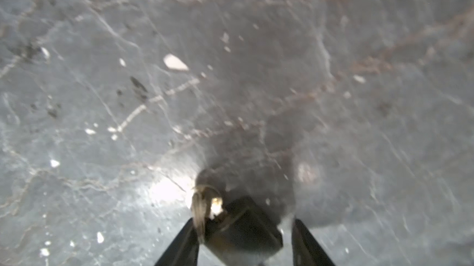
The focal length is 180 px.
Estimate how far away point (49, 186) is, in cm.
9.3
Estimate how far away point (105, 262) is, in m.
0.109
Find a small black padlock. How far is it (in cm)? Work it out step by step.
Pixel: (243, 235)
Edges: (222, 212), (262, 262)
Size in the image = √((262 − 222)² + (262 − 212)²) = 64 px
Real size ≈ 3.2 cm
Depth = focal length × real size ÷ size in the image = 180 × 3.2 ÷ 64 = 9.0 cm
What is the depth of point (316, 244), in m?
0.072
